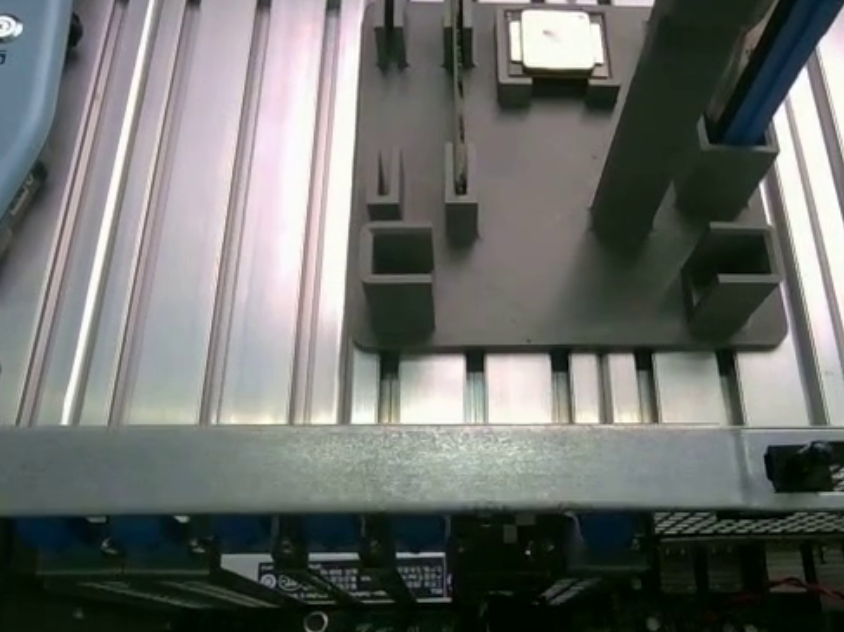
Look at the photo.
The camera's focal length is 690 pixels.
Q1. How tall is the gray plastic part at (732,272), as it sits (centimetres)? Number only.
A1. 4.6

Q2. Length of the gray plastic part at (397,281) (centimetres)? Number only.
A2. 5.0

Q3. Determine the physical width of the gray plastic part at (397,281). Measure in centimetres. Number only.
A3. 3.0

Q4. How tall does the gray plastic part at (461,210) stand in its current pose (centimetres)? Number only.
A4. 3.3

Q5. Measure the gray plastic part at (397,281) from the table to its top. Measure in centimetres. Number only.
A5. 4.7

